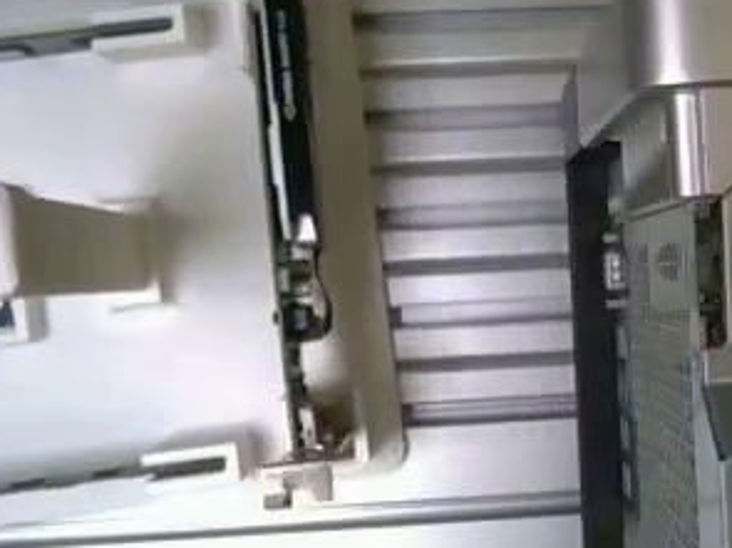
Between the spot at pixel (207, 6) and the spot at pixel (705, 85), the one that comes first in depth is the spot at pixel (705, 85).
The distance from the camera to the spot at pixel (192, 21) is 38.5 cm.
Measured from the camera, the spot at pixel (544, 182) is 39.5 cm away.
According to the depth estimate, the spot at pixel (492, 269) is 39.7 cm from the camera.
